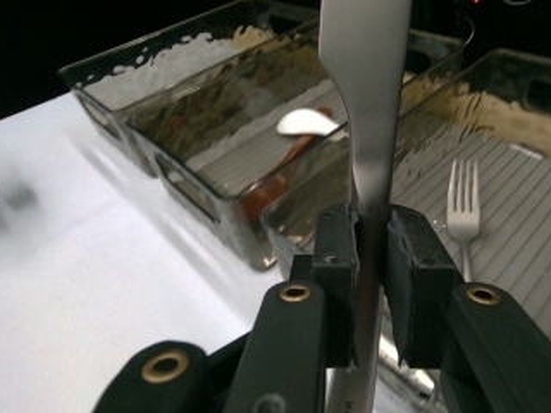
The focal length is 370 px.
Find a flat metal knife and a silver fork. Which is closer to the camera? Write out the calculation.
Flat metal knife: at (365, 95), depth ≈ 8.8 cm
Silver fork: at (464, 202), depth ≈ 29.5 cm
Comparison: 8.8 < 29.5
Answer: flat metal knife
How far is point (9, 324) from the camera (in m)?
0.269
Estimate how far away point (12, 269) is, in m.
0.307
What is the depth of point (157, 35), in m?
0.454
